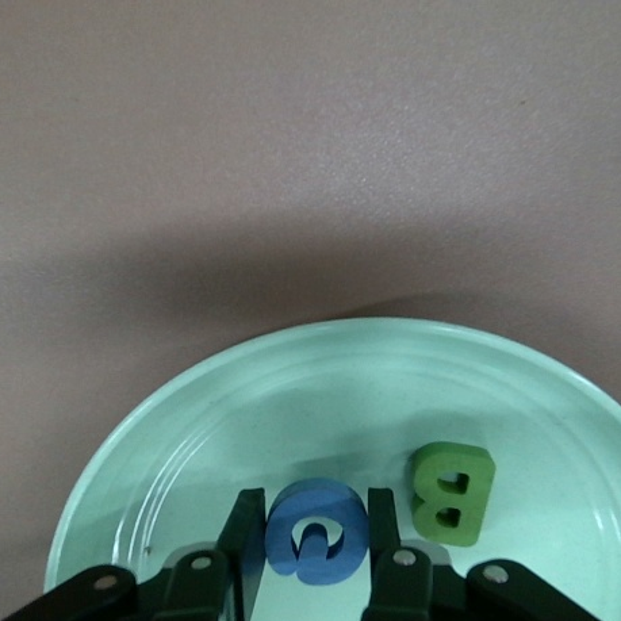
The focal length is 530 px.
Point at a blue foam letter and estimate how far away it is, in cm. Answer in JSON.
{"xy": [314, 535], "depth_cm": 14.8}
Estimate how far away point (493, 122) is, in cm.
15.1
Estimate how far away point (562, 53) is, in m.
0.147
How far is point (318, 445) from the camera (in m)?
0.168
